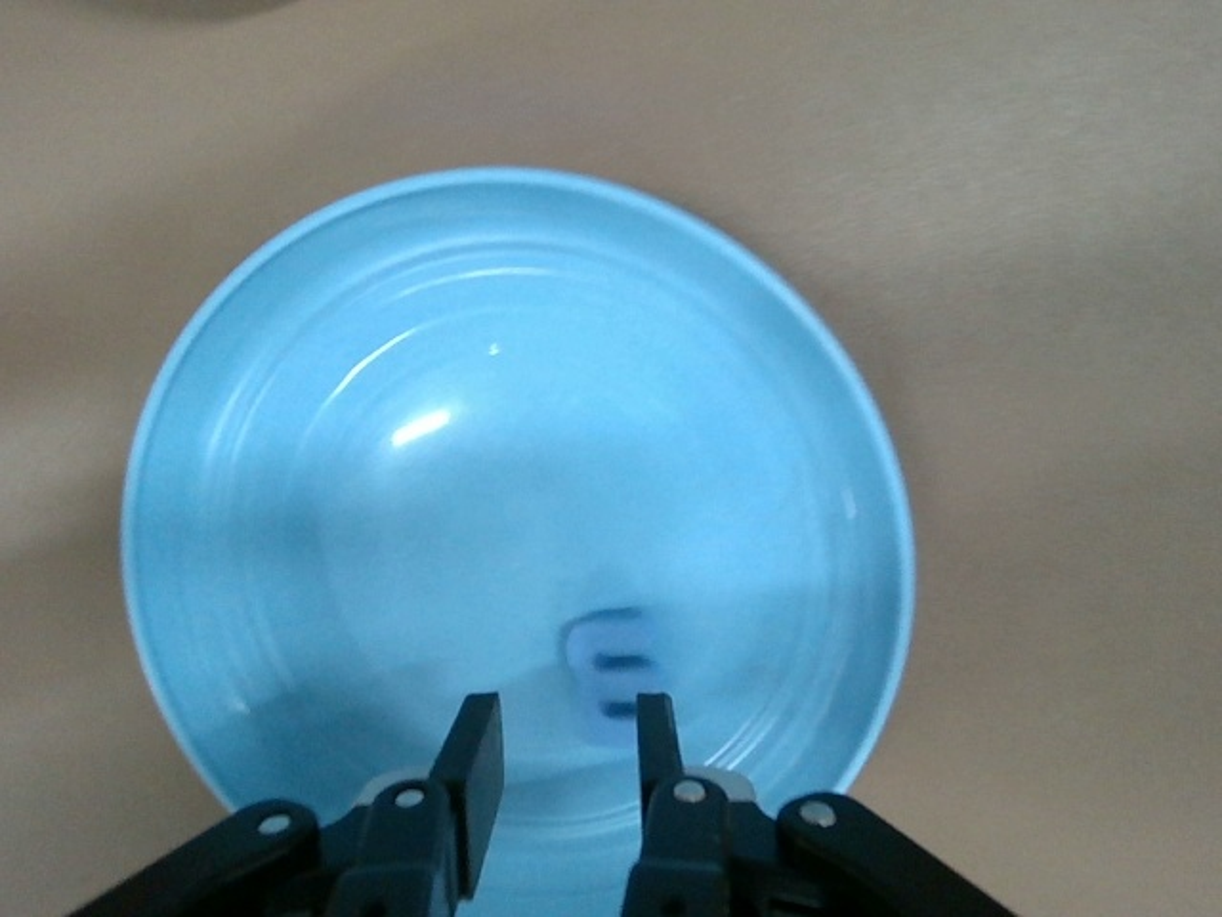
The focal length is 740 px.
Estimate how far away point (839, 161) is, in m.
0.18
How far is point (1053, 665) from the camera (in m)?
0.20
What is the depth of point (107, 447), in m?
0.21
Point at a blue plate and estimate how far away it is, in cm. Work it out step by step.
Pixel: (287, 383)
Opposite edges: (170, 725), (846, 356)
Span in the image = √((846 - 170)² + (725 - 356)²) = 770 px
Physical span ≈ 19.6 cm
Distance from the camera = focal length × physical span / span in the image = 740 × 19.6 / 770 = 18.8 cm
